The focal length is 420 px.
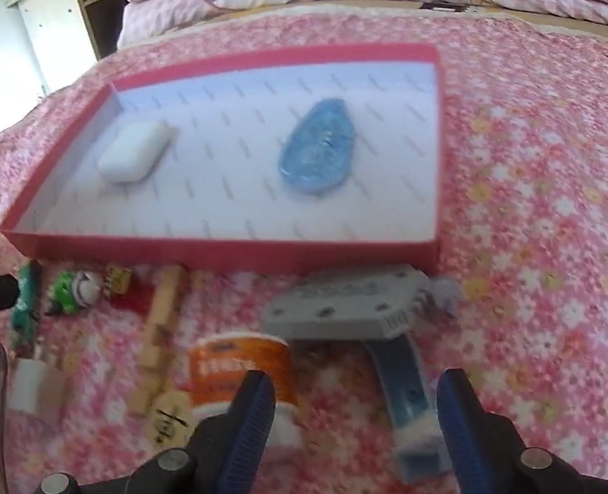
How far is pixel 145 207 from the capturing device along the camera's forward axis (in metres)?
0.25

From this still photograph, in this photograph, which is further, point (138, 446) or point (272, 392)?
point (138, 446)

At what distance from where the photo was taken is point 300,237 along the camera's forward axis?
0.21 metres

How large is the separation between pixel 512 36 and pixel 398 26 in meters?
0.14

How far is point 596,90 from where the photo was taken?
29.1 cm

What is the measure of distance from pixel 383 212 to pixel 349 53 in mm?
137

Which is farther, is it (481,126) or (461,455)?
(481,126)

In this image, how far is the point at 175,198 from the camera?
0.25 m

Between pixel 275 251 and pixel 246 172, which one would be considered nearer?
pixel 275 251

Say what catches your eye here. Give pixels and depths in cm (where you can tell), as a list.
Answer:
- white-orange jar (242, 367)
- red-rimmed box (221, 251): 18.6 cm
- teal lighter (27, 302): 22.0 cm
- wooden stick (161, 339): 18.7 cm
- white case (133, 150): 26.6 cm

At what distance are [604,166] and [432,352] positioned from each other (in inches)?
6.93

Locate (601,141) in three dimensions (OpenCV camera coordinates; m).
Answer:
(0.208, -0.080, 0.235)

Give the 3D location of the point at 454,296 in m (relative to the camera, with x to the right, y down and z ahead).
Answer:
(0.062, 0.020, 0.163)

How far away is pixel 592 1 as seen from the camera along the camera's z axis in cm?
49.2

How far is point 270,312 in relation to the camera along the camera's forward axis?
6.69 inches

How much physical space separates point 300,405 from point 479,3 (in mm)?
698

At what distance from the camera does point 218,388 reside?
0.13m

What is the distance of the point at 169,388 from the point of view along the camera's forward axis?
0.581ft
